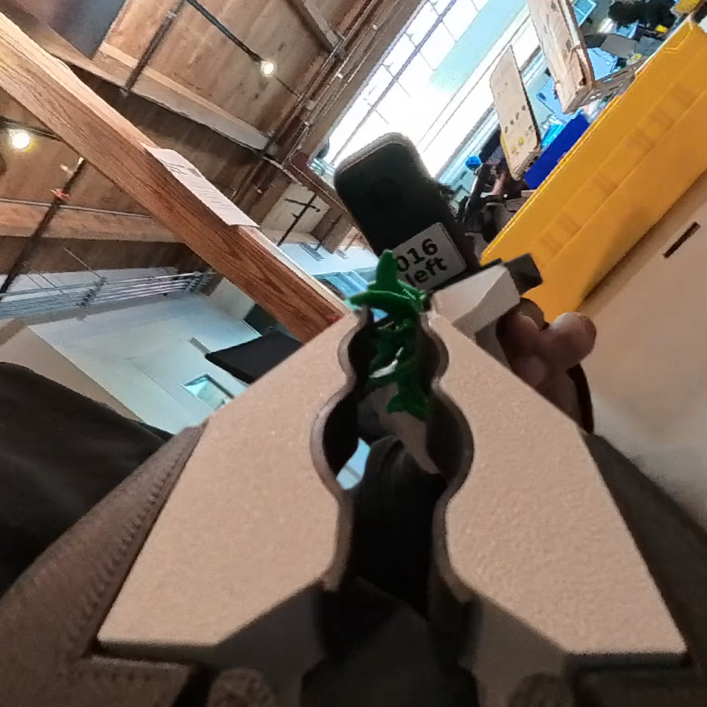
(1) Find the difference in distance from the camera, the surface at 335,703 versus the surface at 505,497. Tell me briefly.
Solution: 7.0 inches.
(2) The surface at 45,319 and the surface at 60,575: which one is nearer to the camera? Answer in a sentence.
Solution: The surface at 60,575 is nearer.
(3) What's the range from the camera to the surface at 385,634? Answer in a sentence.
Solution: It's roughly 11.6 inches from the lens.
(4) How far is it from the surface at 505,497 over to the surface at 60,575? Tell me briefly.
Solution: Straight line: 2.2 inches.
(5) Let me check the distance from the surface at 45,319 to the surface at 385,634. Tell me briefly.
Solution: Around 198.0 inches, point to point.
